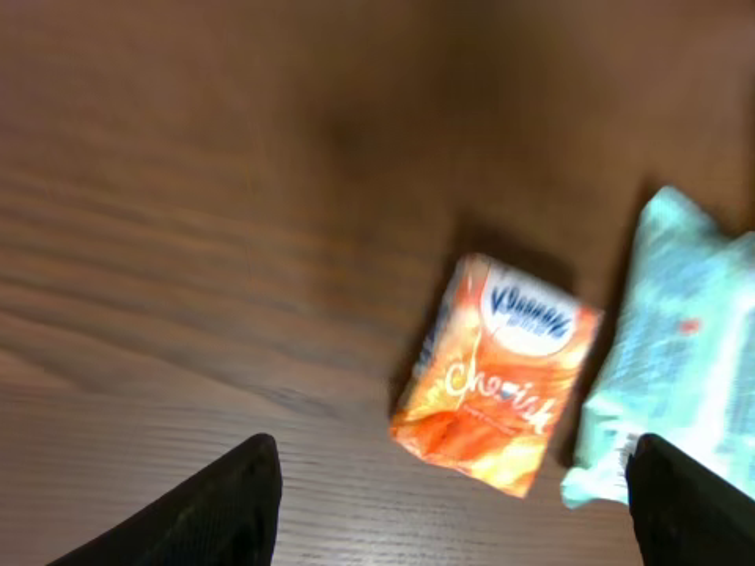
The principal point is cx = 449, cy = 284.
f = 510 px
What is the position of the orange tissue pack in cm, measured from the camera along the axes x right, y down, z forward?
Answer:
(2.1, 1.8, 17.8)
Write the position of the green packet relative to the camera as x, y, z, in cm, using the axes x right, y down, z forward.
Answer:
(9.8, 1.1, 18.6)
